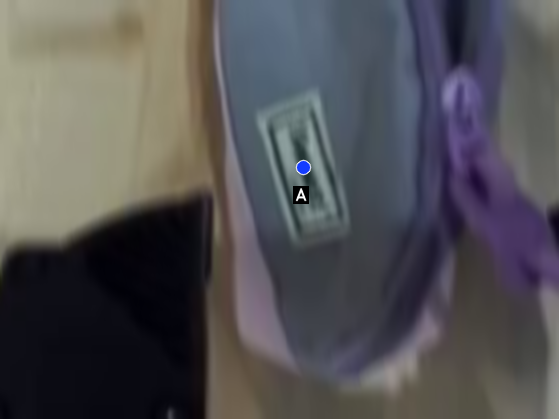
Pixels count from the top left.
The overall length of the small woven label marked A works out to 39 millimeters.
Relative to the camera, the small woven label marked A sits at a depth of 210 millimeters.
